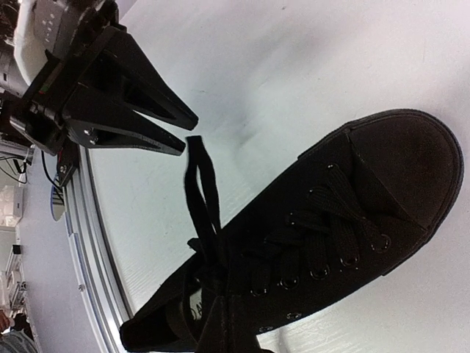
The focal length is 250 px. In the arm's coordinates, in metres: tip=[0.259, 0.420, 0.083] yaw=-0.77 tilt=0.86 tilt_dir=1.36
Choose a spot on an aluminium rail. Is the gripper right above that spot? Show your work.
Aluminium rail: pixel (88, 243)
Where the gripper would land: (268, 288)
Error right in the image: about -0.281 m
Error up in the image: about 0.011 m
Image right, in the arm's axes = (cos(yaw), sin(yaw)) = (cos(-0.77), sin(-0.77)) = (0.718, -0.696)
Image up, in the arm's axes = (-sin(yaw), cos(yaw)) = (0.696, 0.718)
Move = error right * image right + error up * image up = -0.281 * (0.718, -0.696) + 0.011 * (0.696, 0.718) = (-0.194, 0.203) m
Goal = tip + move = (0.259, 0.420) + (-0.194, 0.203) = (0.065, 0.623) m
Length of the move = sqrt((-0.194)^2 + 0.203^2) = 0.281 m
Lined up (within 0.02 m)? 0.281 >= 0.02, so no
